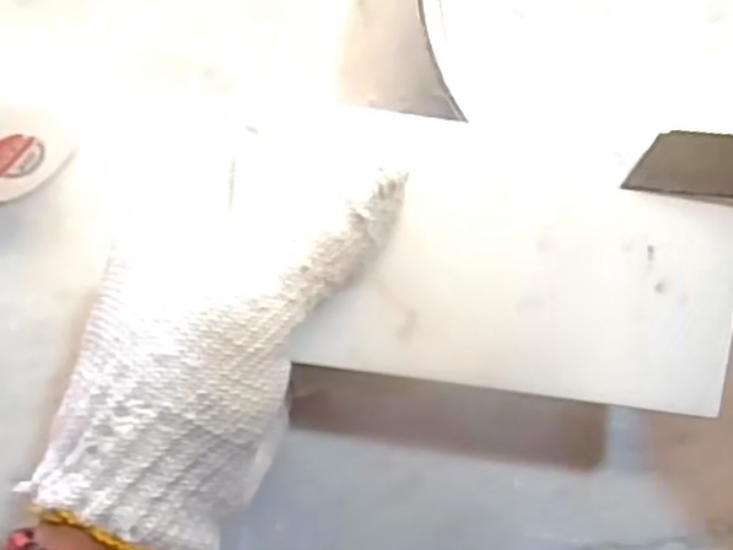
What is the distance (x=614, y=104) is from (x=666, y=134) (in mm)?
19

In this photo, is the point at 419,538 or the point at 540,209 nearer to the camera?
the point at 540,209

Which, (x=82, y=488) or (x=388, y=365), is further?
(x=388, y=365)

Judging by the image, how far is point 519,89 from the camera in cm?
27.0

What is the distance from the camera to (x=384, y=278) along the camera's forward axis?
0.259m

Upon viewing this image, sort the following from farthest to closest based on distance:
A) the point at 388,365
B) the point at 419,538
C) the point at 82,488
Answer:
the point at 419,538
the point at 388,365
the point at 82,488

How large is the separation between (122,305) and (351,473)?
10.2 cm

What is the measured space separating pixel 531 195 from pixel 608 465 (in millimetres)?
109

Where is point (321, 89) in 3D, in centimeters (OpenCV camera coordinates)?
(-1.4, -6.4, 33.0)

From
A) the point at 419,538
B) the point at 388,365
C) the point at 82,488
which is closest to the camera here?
the point at 82,488

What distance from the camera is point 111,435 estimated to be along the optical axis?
0.771 feet

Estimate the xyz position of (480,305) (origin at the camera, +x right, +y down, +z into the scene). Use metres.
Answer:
(0.034, 0.009, 0.256)

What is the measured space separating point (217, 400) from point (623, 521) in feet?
0.503

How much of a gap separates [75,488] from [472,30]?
0.572 feet

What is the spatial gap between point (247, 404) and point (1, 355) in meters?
0.126

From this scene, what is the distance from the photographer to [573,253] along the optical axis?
25.1cm

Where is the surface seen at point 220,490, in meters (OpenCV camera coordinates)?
(-0.041, 0.062, 0.250)

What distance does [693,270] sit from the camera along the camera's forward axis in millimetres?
244

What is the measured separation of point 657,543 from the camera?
0.952ft

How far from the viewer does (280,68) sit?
0.334 metres

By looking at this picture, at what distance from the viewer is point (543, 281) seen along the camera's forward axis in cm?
25.3

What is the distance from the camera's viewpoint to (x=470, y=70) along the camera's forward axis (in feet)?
0.896

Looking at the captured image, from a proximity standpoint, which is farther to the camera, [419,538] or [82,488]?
[419,538]
